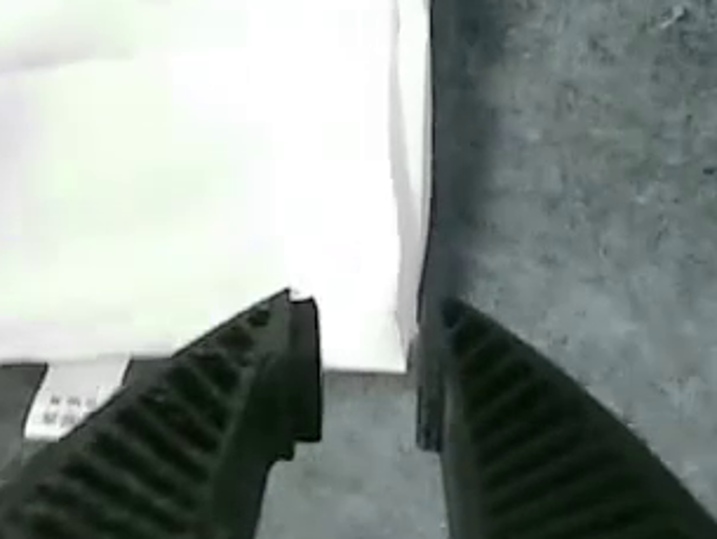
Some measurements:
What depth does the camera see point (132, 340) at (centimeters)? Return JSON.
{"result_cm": 20.0}
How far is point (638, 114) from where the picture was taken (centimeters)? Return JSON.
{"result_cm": 17.7}
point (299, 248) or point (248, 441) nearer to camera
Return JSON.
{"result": "point (248, 441)"}
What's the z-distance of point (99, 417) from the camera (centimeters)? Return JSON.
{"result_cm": 10.9}
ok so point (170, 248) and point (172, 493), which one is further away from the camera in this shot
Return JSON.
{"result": "point (170, 248)"}
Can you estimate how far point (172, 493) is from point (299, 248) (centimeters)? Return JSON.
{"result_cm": 9.4}
